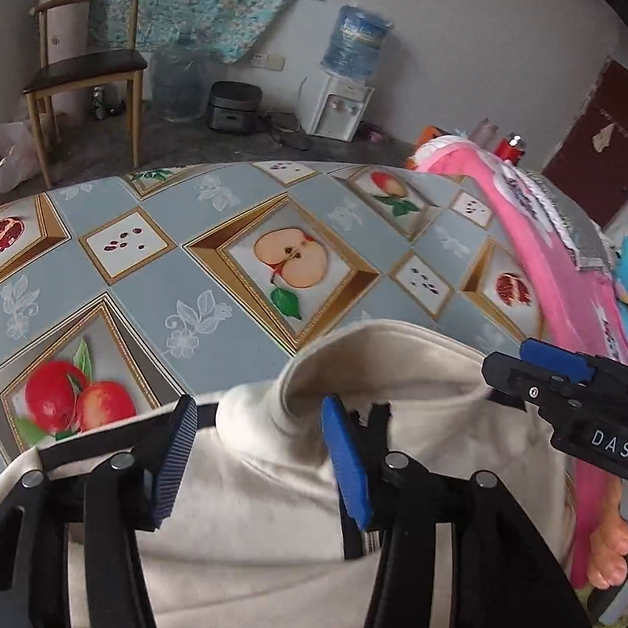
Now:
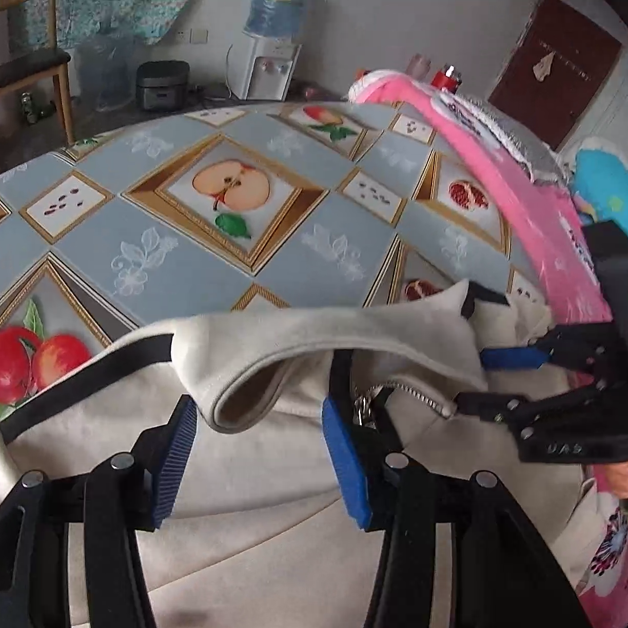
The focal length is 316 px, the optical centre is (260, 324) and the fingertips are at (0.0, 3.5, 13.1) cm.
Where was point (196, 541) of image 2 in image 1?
[199, 583]
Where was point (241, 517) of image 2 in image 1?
[245, 574]
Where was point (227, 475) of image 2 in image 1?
[238, 539]
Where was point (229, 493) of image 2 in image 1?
[237, 552]
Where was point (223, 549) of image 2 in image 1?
[223, 594]
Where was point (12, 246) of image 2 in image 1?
[69, 275]
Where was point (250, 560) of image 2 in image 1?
[243, 608]
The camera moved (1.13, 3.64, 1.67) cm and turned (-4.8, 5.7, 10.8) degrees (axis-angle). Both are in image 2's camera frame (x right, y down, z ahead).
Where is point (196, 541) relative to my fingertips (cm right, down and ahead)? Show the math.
Same point in image 1: (199, 583)
Lens distortion: too large to triangulate
Depth by eye ~ 12.2 cm
Right of the camera ~ -3.0 cm
Down from the camera ~ 10.3 cm
From the fingertips = (right, down, depth) - fingertips = (-3.0, 10.3, 12.2) - (0.0, 3.5, 13.1) = (-3.0, 6.8, -0.9) cm
Between the fingers? no
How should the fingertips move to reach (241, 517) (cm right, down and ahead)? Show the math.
Same point in image 1: (245, 574)
Lens distortion: too large to triangulate
Depth by eye ~ 13.4 cm
Right of the camera ~ -0.9 cm
Down from the camera ~ 9.4 cm
From the fingertips = (right, down, depth) - fingertips = (-0.9, 9.4, 13.4) - (0.0, 3.5, 13.1) = (-0.9, 5.9, 0.3) cm
Between the fingers? no
